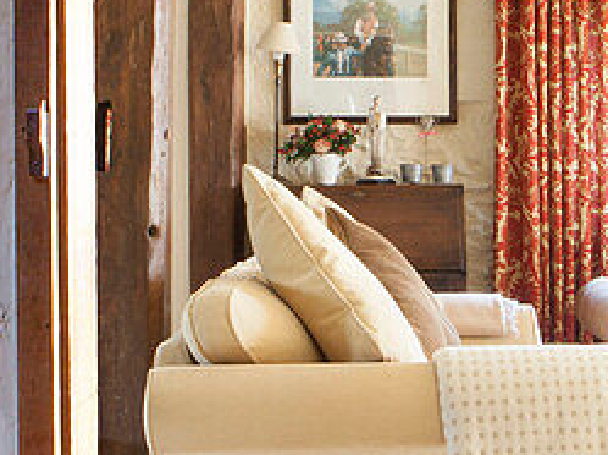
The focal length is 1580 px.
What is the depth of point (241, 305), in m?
3.514
